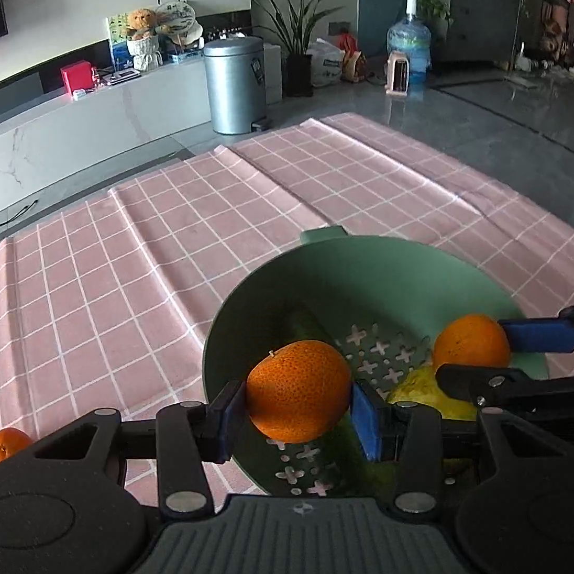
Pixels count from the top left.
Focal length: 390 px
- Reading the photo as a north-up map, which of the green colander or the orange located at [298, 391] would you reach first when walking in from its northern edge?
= the green colander
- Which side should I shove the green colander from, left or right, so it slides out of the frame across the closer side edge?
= left
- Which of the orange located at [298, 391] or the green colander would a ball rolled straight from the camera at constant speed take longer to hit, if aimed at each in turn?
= the green colander
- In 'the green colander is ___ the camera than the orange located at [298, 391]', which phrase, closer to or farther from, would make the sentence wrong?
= closer to
